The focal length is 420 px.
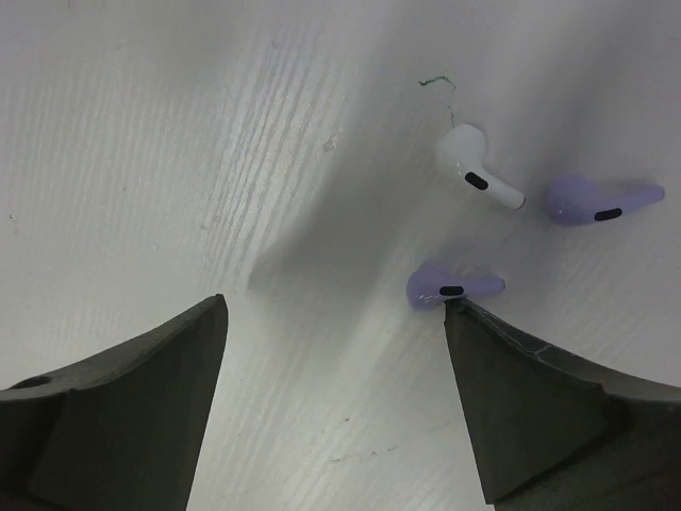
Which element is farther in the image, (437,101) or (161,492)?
(437,101)

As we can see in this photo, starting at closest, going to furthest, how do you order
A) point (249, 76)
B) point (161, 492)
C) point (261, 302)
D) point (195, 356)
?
point (161, 492) < point (195, 356) < point (249, 76) < point (261, 302)

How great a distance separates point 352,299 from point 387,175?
0.049m

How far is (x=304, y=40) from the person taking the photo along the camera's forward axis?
129mm

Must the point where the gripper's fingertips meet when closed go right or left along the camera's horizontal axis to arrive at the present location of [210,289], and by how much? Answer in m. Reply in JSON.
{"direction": "left", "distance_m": 0.051}

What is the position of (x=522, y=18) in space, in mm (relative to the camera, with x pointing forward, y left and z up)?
(117, -52, 68)

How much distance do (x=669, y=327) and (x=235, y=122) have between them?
0.164 metres

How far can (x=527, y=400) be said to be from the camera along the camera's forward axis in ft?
0.280

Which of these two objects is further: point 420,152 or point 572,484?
point 420,152

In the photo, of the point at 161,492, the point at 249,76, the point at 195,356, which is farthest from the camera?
the point at 249,76

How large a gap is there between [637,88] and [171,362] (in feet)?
0.480

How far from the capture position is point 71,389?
6.7 centimetres

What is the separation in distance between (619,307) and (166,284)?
0.170m

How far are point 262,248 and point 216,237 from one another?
0.061ft

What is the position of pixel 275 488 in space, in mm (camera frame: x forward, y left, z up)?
(202, 32, -113)

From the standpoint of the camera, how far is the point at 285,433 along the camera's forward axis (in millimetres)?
188

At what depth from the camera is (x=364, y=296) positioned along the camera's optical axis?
15.7 cm

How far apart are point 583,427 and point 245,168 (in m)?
0.124

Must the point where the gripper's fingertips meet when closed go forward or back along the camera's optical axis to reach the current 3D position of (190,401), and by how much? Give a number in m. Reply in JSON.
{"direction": "back", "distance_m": 0.037}

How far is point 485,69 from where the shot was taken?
0.403ft

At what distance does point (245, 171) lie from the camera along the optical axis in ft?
0.485

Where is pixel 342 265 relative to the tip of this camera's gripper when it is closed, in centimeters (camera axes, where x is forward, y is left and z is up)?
(0.4, -0.2, 1.4)

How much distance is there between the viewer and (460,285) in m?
0.140

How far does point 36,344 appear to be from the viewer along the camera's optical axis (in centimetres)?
19.8

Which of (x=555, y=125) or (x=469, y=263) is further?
(x=469, y=263)

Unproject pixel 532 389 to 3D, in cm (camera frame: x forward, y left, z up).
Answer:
(8.3, -3.9, -2.7)

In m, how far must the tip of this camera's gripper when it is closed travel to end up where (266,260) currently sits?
0.032
